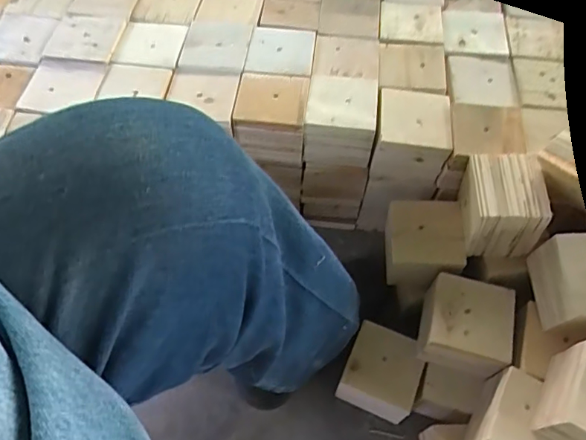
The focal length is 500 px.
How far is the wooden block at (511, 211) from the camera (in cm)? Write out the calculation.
Opposite edges: (505, 154), (505, 257)
Physical size ≈ 13.3 cm
Size in pixels = 257 − 154 = 103 px
Distance = focal length × physical size / size in pixels = 500 × 13.3 / 103 = 64.6 cm
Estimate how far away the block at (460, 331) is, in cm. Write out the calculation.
Opposite edges: (421, 316), (513, 340)
Physical size ≈ 12.2 cm
Size in pixels = √((513 − 421)² + (340 − 316)²) = 95 px
Distance = focal length × physical size / size in pixels = 500 × 12.2 / 95 = 64.2 cm
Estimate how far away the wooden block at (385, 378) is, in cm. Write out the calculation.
Opposite edges: (400, 333), (368, 412)
Physical size ≈ 11.6 cm
Size in pixels = √((400 − 368)² + (412 − 333)²) = 85 px
Distance = focal length × physical size / size in pixels = 500 × 11.6 / 85 = 68.2 cm
